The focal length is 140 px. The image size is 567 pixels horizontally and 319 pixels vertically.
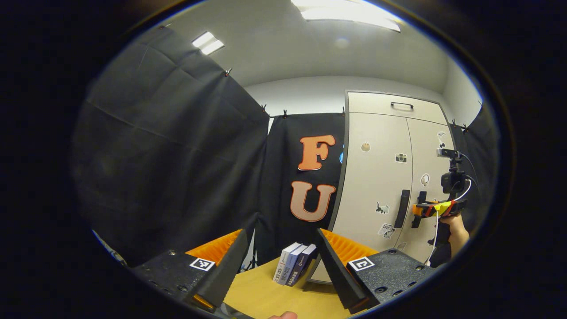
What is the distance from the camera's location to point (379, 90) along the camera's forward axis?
1.40m

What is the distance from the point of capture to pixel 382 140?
0.45m

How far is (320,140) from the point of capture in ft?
3.59

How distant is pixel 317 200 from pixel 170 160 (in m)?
0.96

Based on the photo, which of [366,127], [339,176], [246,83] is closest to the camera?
[366,127]

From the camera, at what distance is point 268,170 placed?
1.17 m

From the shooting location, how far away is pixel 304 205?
101.5cm

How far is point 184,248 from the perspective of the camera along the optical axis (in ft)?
1.53

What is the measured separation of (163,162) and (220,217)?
19.74 inches

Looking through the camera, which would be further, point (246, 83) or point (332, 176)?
point (246, 83)

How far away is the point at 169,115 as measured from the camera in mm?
441

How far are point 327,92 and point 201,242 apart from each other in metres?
2.34

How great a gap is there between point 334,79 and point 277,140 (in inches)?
62.84

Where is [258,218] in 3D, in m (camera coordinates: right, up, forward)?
(-0.195, -0.531, 1.100)

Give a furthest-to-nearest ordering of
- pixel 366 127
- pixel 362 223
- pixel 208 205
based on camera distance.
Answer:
1. pixel 208 205
2. pixel 366 127
3. pixel 362 223

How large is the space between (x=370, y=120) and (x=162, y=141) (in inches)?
34.77

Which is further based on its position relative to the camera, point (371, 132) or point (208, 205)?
point (208, 205)

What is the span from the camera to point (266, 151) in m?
1.23

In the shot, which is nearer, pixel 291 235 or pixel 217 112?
pixel 217 112

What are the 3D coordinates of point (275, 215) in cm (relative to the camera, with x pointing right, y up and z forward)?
(-5.6, -50.5, 110.6)

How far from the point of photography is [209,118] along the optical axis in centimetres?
66.1

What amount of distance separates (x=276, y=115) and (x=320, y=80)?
125.6 centimetres

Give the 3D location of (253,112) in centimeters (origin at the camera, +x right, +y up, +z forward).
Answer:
(-22.5, 45.2, 104.1)
